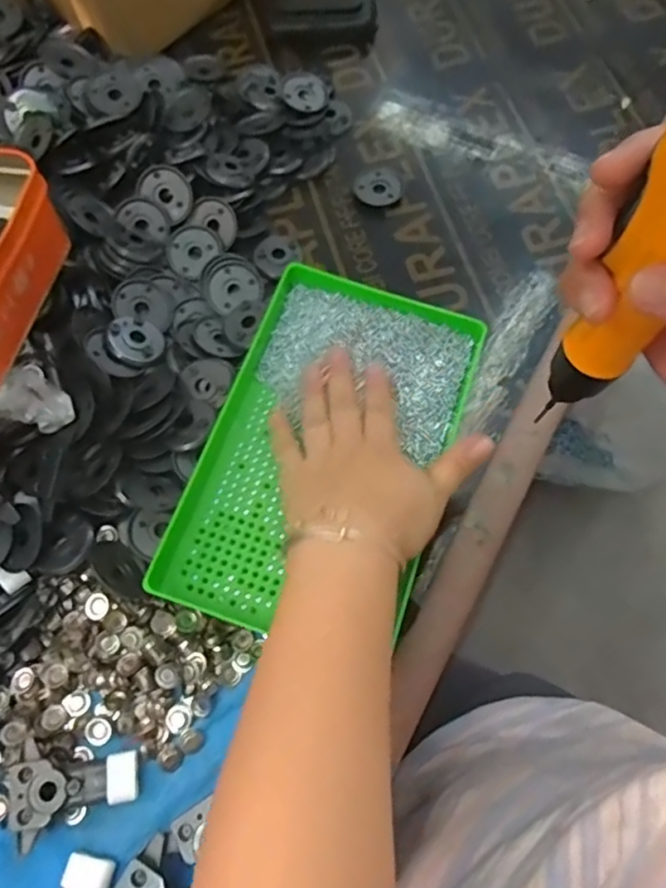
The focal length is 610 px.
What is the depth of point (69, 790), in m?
0.34
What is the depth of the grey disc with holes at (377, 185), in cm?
51.3
